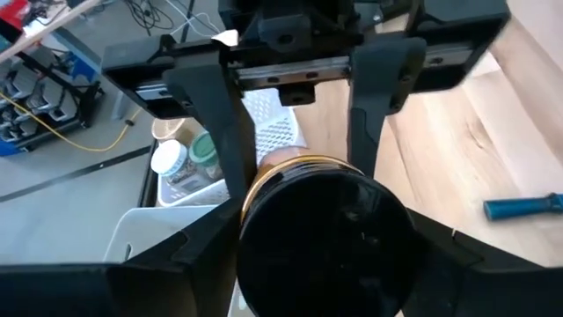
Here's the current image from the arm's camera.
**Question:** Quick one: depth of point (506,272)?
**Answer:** 49 mm

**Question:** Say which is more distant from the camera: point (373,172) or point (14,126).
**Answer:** point (14,126)

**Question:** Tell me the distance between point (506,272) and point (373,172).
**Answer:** 72 mm

